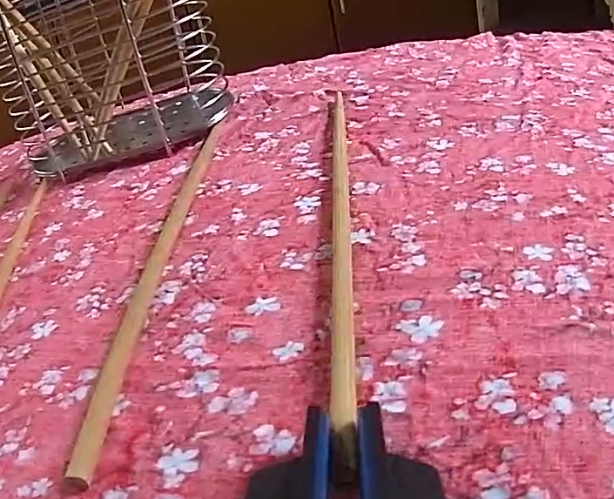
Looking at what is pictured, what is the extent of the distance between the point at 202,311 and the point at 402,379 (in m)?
0.076

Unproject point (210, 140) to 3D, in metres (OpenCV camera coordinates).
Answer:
(-0.058, -0.065, 0.311)

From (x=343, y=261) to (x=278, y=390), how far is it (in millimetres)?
56

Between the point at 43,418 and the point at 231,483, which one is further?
the point at 43,418

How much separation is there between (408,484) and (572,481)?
4.7 cm

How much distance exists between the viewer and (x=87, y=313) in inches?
7.68

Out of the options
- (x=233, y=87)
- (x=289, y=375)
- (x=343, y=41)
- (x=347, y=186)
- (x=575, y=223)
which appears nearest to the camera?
(x=289, y=375)

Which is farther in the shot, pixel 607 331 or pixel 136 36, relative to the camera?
pixel 136 36

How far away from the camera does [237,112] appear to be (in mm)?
350

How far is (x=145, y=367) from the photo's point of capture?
0.540 feet

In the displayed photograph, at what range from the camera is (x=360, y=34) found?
139.1 centimetres

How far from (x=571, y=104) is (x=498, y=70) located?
0.258ft

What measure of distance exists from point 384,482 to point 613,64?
1.244ft

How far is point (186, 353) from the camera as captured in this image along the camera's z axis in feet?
0.546

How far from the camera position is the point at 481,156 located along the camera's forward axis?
23.9 centimetres

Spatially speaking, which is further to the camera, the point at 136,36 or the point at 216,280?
the point at 136,36

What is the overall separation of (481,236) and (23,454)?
0.567 feet

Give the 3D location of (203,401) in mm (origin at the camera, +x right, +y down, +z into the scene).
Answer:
(-30, 43, 148)

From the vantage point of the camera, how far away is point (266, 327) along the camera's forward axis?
0.169 m

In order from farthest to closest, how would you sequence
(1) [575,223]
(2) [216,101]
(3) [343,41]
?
1. (3) [343,41]
2. (2) [216,101]
3. (1) [575,223]

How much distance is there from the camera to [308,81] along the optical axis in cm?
38.2

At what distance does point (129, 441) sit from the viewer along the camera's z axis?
140 millimetres

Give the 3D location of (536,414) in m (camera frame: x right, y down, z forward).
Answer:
(0.058, 0.041, 0.122)
